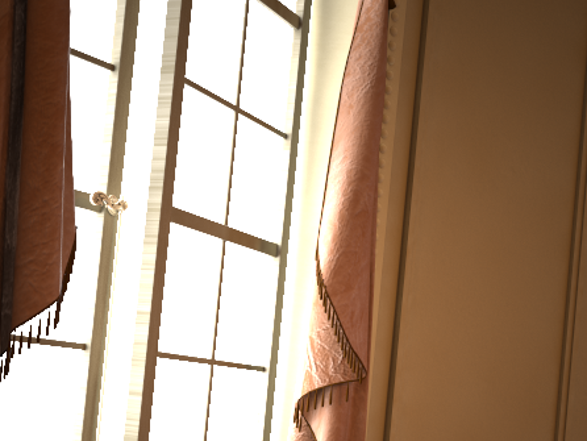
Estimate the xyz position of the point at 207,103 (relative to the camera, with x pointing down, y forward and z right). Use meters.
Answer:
(-0.27, 2.82, -0.20)

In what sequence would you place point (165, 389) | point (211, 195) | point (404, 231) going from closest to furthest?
1. point (165, 389)
2. point (211, 195)
3. point (404, 231)

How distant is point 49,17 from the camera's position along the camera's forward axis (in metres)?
2.02

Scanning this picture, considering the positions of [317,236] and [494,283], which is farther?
[494,283]

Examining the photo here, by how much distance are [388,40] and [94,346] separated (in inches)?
45.5

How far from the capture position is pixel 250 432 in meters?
3.04

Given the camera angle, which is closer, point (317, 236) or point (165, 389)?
point (165, 389)

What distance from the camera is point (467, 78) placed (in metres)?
3.33

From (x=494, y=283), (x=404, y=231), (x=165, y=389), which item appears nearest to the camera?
(x=165, y=389)

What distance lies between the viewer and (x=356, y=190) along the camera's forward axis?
2.91 meters

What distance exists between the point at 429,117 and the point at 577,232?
0.64m

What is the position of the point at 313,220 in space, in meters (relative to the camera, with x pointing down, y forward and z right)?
(0.00, 3.19, 0.06)

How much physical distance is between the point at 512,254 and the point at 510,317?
18 centimetres

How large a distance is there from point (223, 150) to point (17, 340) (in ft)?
2.44

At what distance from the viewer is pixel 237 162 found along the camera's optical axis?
2.96 meters

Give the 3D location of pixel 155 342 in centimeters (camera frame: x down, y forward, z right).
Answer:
(27, 259, -31)

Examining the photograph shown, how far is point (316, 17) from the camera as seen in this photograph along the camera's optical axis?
3.31m

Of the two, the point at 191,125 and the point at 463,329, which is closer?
the point at 191,125

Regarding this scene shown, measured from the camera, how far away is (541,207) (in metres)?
3.46

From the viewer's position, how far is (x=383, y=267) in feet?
10.1

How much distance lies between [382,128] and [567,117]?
741 millimetres

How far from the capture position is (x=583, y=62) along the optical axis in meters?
3.59

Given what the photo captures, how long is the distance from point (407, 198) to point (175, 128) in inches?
30.1
